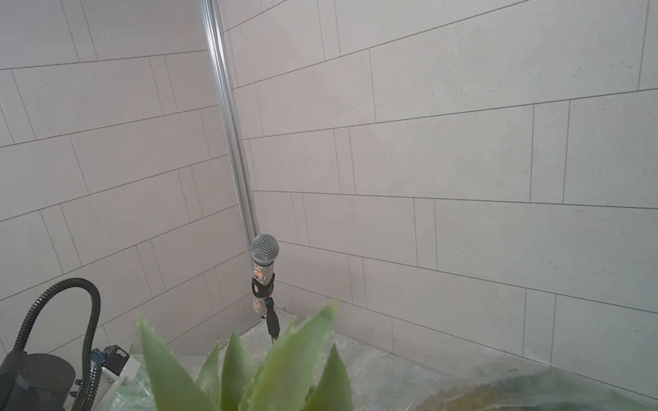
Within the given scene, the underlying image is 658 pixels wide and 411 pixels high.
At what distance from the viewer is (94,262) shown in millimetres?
691

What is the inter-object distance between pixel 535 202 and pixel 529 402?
25.7 cm

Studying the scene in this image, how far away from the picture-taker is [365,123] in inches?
28.01

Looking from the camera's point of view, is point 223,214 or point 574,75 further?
point 223,214

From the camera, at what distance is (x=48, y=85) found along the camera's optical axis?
61.4 centimetres

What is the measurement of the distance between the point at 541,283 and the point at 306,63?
549 mm

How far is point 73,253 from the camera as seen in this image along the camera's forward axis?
659mm

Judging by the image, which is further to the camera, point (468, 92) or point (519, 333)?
point (519, 333)

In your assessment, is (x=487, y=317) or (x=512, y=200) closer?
(x=512, y=200)

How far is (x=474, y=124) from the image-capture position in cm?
60.1

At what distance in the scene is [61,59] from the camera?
631mm

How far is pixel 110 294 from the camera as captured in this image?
721 mm

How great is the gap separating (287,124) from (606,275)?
0.601 meters

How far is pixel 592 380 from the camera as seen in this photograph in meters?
0.601

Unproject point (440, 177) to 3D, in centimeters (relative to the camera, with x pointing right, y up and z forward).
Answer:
(17.9, 4.1, 65.3)

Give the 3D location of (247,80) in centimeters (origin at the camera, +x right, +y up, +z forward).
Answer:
(-20.8, 28.5, 87.3)

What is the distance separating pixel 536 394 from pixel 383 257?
0.322m
